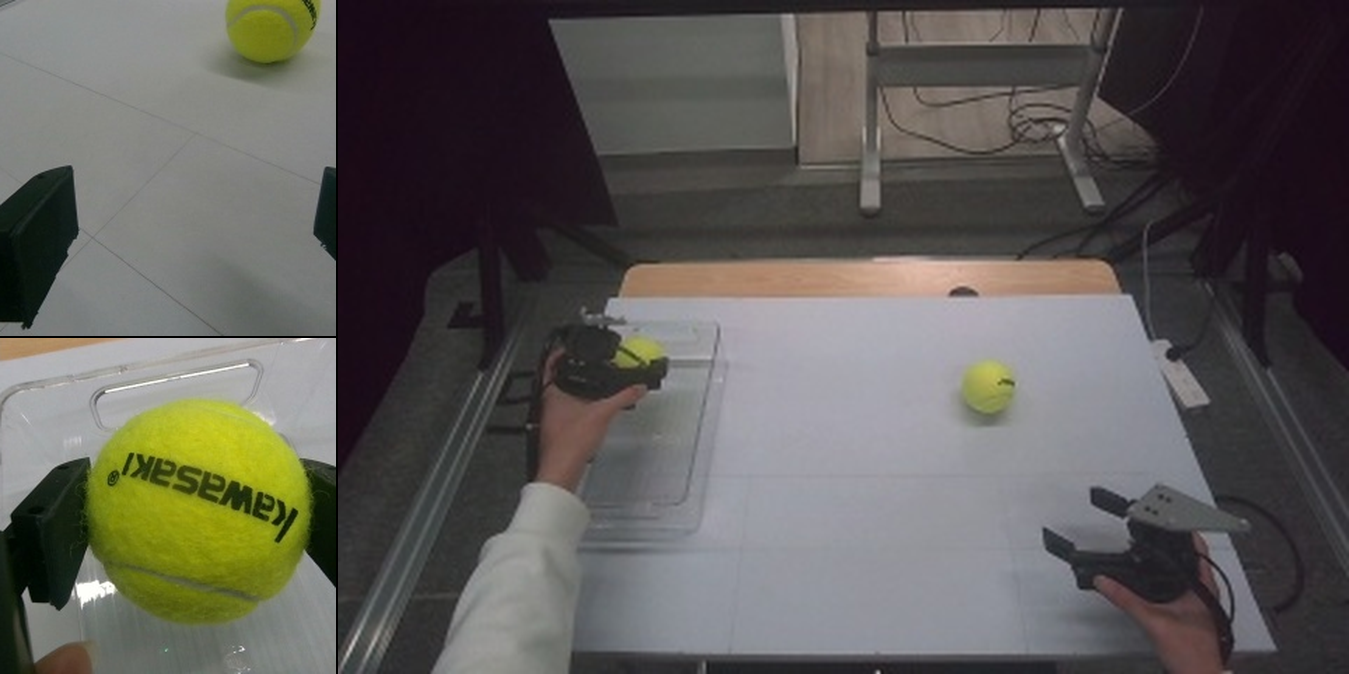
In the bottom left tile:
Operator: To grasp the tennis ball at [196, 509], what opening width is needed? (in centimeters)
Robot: 6.7 centimeters wide.
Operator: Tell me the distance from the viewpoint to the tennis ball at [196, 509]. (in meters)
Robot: That's 0.076 meters.
